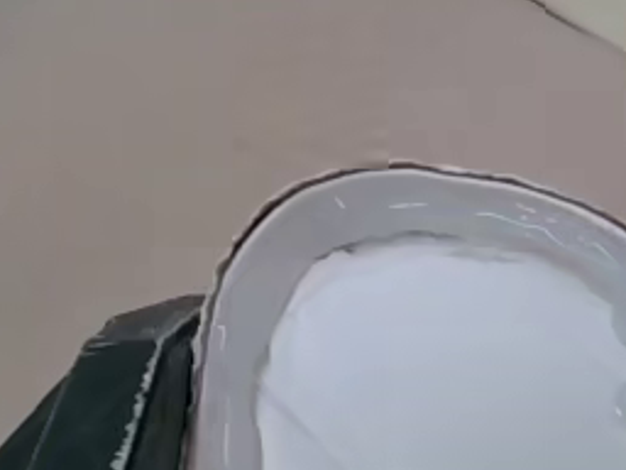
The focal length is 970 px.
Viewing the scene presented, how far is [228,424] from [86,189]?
0.652 ft

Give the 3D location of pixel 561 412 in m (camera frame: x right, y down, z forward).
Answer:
(0.020, 0.015, 0.078)

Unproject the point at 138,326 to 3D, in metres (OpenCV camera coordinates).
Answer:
(-0.015, 0.008, 0.084)

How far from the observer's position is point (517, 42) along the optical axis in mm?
314

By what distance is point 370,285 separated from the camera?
8.7cm

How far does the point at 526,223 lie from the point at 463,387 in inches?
0.77

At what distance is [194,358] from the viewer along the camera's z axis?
0.08 metres

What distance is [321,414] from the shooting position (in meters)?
0.08

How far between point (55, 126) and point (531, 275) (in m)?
0.21

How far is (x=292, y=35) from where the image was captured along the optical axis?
31.2 centimetres

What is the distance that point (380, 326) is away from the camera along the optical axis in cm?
8.4

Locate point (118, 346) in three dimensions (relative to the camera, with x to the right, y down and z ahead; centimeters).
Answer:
(-1.6, 0.9, 7.9)

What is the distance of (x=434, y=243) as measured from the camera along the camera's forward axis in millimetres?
91

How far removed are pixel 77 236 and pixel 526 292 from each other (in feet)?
0.61

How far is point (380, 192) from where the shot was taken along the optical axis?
0.310ft

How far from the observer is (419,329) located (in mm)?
84
